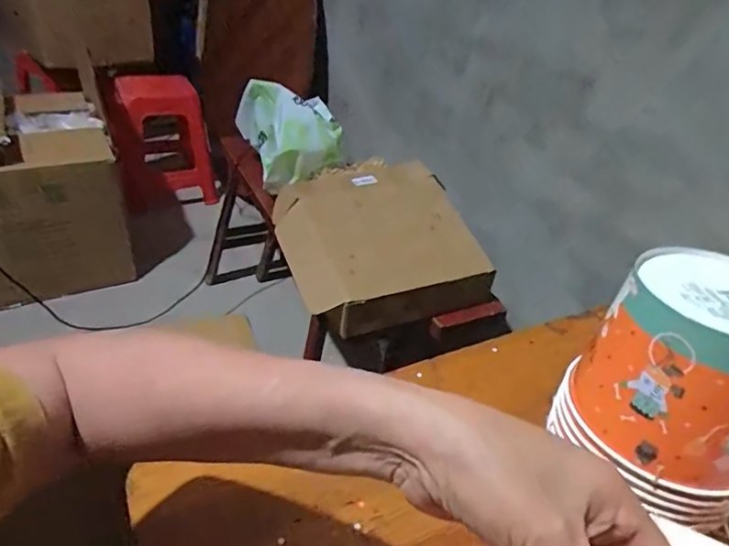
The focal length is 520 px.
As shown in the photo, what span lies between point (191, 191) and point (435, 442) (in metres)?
2.236

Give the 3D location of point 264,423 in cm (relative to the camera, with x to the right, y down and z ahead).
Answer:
(-4.8, 7.2, 25.0)

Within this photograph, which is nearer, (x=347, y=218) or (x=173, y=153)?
(x=347, y=218)

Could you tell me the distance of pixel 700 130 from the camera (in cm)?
89.6

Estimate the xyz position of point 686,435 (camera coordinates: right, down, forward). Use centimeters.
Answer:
(23.9, 12.1, 38.7)

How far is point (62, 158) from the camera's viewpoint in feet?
6.002

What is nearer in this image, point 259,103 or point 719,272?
point 719,272

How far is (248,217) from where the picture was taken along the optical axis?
242.6 centimetres

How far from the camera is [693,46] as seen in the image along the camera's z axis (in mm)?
838

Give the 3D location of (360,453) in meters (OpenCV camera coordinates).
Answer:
(-0.002, 0.082, 0.236)

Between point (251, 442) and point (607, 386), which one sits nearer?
point (251, 442)

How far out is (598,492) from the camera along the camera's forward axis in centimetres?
20.3

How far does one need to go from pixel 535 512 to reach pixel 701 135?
932 millimetres

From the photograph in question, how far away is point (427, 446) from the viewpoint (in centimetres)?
20.9

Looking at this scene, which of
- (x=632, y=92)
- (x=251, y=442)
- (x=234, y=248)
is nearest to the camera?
(x=251, y=442)

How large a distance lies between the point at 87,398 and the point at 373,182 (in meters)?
0.876

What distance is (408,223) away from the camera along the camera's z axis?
102.7 cm

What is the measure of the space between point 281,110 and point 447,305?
67.8 cm

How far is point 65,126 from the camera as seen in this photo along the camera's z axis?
179.2cm

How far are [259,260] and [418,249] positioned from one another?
36.67 inches

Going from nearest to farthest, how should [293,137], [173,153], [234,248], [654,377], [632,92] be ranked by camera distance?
[654,377]
[632,92]
[293,137]
[234,248]
[173,153]

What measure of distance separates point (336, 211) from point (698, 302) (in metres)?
0.701

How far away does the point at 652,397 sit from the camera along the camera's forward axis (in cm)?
39.2
